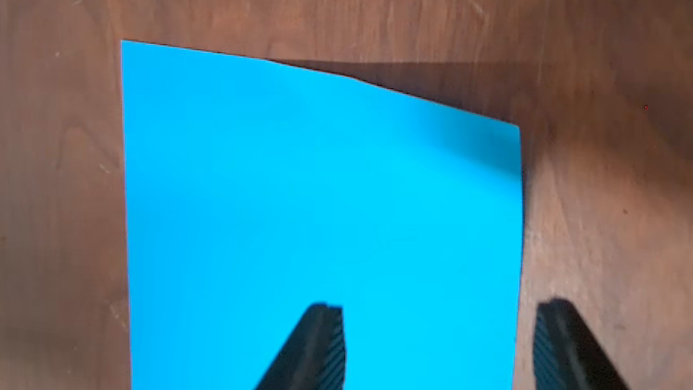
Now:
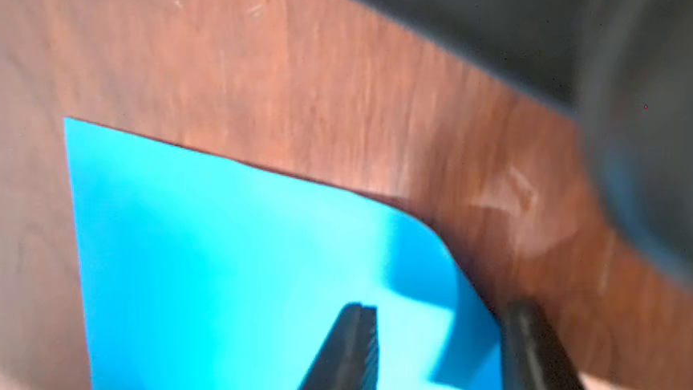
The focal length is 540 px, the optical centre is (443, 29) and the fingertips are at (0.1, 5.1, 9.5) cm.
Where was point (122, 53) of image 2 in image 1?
out of view
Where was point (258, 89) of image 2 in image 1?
out of view
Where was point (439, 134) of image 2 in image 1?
out of view
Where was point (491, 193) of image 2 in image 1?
[455, 23]
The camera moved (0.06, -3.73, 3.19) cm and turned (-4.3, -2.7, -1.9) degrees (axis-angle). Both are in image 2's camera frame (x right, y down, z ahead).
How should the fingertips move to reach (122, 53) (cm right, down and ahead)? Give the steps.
Match in image 1: out of view, so can't triangulate
Depth by eye ≈ 11.6 cm
Right of the camera = (x − centre x) × depth / focal length = (122 − 443) × 11.6 / 540 = -6.9 cm
Down from the camera = (y − centre y) × depth / focal length = (53 − 29) × 11.6 / 540 = 0.5 cm
From the fingertips = (right, down, depth) − fingertips = (-6.9, 0.5, 11.6) − (0.1, 5.1, 9.5) = (-7.0, -4.6, 2.1) cm
If I closed now, would that point be between the fingertips? no
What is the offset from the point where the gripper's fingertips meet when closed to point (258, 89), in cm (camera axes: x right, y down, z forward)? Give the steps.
Match in image 1: out of view, so can't triangulate
Depth by eye ≈ 10.5 cm
Right of the camera = (x − centre x) × depth / focal length = (258 − 443) × 10.5 / 540 = -3.6 cm
Down from the camera = (y − centre y) × depth / focal length = (89 − 29) × 10.5 / 540 = 1.2 cm
From the fingertips = (right, down, depth) − fingertips = (-3.6, 1.2, 10.5) − (0.1, 5.1, 9.5) = (-3.7, -3.9, 1.0) cm
If I closed now, would that point be between the fingertips? no
